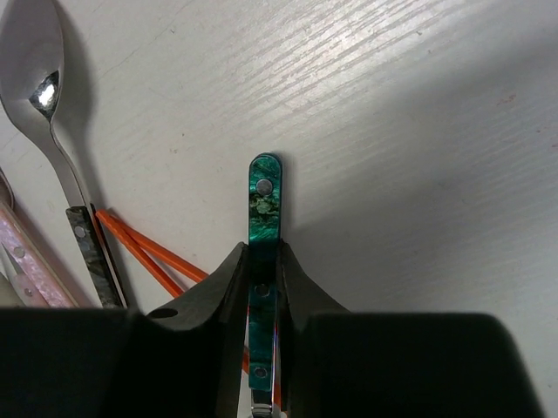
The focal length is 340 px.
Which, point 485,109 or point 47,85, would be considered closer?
point 485,109

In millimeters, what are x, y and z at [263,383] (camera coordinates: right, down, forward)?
(-7, 79, 157)

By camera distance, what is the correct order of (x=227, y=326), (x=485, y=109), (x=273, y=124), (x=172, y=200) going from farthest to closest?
(x=172, y=200) > (x=273, y=124) > (x=485, y=109) > (x=227, y=326)

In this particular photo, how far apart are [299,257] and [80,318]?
0.121m

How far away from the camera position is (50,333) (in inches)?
1.29

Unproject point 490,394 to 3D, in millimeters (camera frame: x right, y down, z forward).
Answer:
(19, 16, 30)

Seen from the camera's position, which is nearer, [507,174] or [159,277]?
[507,174]

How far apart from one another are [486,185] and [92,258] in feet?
0.587

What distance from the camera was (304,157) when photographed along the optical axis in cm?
13.5

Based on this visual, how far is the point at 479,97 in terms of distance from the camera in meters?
0.111

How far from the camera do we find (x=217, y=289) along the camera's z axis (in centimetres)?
9.3

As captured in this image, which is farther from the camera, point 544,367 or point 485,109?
point 544,367

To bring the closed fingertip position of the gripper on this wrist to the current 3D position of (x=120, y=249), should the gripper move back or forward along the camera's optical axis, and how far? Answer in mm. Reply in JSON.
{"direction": "forward", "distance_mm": 31}

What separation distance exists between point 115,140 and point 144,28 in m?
0.051

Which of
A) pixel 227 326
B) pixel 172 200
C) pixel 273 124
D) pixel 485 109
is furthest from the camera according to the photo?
pixel 172 200

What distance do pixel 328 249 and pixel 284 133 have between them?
0.051m

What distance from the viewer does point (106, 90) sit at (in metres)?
0.151

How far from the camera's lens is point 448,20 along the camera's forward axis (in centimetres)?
10.6

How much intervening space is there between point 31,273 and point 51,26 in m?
0.130

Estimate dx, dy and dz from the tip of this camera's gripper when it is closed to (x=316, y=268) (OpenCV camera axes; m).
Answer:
(0.023, 0.007, 0.001)

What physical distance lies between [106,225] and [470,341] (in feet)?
0.563

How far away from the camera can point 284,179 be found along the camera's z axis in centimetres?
14.1

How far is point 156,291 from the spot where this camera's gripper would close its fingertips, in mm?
73

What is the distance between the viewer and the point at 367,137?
125 millimetres

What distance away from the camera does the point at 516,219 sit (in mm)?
120

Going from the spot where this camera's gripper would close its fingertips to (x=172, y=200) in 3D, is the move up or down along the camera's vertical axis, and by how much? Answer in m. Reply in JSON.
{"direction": "up", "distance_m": 0.023}

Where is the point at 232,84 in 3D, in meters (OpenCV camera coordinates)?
(-0.018, -0.051, 0.133)
